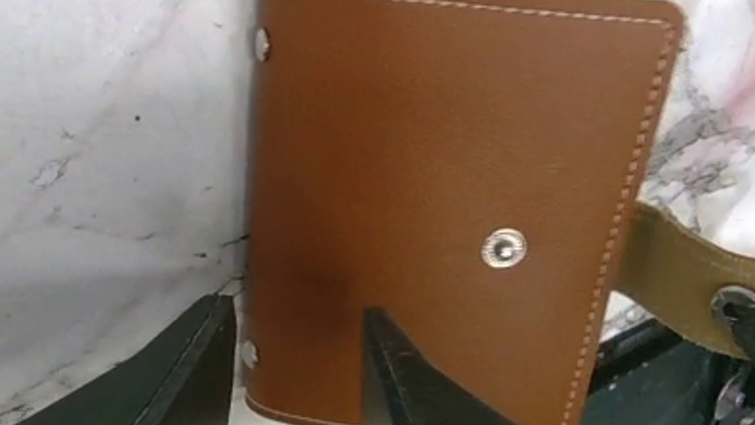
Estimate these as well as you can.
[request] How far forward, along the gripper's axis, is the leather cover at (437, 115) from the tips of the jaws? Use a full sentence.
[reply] The forward distance from the fingertips along the gripper's pointing direction to the leather cover at (437, 115) is 1.1 in.
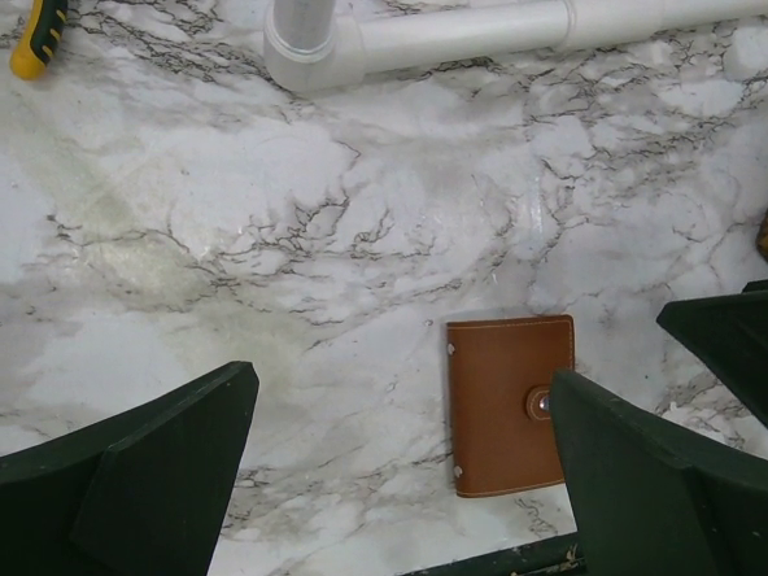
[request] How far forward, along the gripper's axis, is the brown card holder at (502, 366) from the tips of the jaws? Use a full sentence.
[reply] The forward distance from the fingertips along the gripper's pointing direction to the brown card holder at (502, 366) is 3.5 in.
